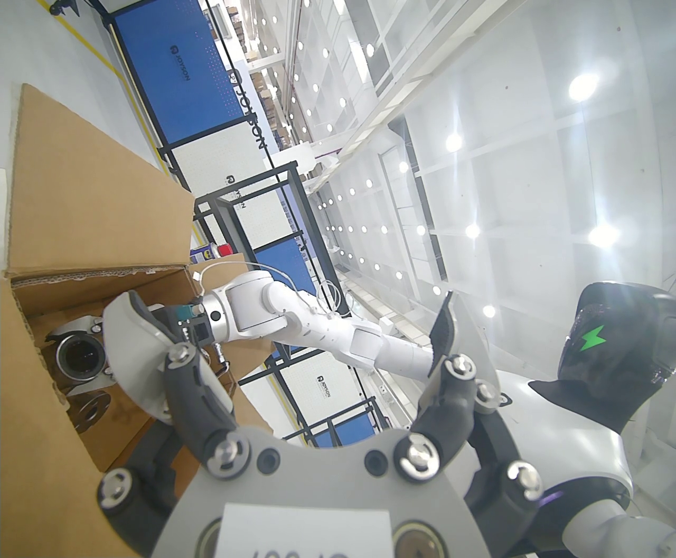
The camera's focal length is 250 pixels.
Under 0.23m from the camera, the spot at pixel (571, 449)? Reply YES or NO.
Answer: NO
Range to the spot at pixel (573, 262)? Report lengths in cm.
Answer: I'd say 384.1cm.
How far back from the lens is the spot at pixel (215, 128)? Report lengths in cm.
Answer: Looks like 265.4cm.
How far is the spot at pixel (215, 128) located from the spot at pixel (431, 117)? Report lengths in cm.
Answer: It comes to 481.0cm.
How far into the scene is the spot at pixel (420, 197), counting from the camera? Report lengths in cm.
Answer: That's 633.5cm.
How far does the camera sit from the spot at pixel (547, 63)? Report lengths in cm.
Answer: 302.8cm or so.
